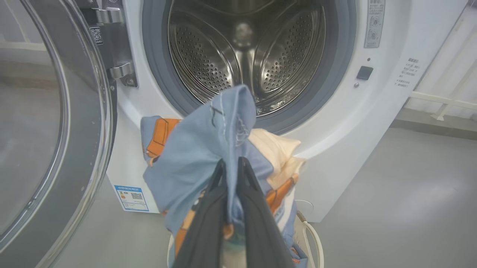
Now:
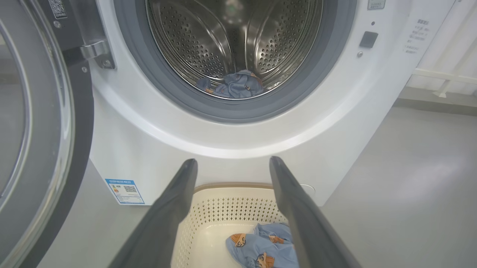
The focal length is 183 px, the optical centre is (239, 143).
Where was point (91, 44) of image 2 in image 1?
[120, 66]
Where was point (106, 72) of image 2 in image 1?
[128, 89]
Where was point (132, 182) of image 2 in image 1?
[140, 190]
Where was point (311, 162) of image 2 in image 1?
[310, 180]
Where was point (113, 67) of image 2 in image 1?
[135, 86]
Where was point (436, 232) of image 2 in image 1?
[430, 253]
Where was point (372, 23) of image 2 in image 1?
[368, 59]
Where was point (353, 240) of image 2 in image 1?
[349, 258]
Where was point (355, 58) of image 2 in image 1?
[352, 88]
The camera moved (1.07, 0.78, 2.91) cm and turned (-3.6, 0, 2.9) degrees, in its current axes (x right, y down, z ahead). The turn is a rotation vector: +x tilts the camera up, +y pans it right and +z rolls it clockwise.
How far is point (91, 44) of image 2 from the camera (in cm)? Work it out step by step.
In image 1: (120, 66)
Lens distortion: too large to triangulate
Depth ~ 23.8 cm
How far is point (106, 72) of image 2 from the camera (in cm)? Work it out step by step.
In image 1: (128, 89)
Lens distortion: too large to triangulate
Depth ~ 28.7 cm
